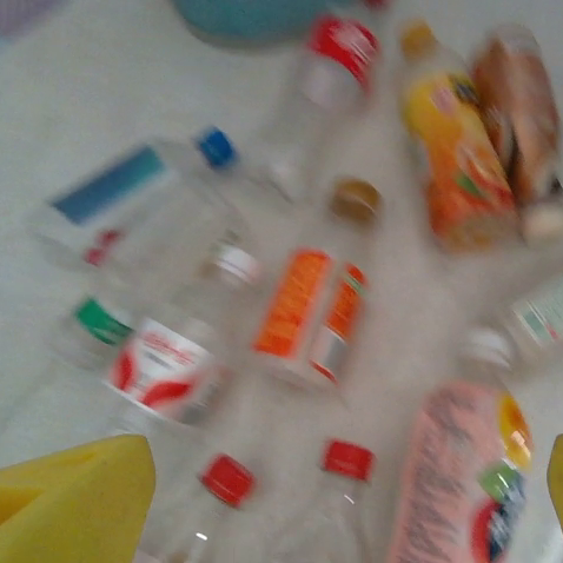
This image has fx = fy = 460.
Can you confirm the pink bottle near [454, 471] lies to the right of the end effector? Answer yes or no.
Yes.
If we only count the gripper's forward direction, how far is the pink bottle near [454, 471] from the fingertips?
Roughly 10.9 centimeters.
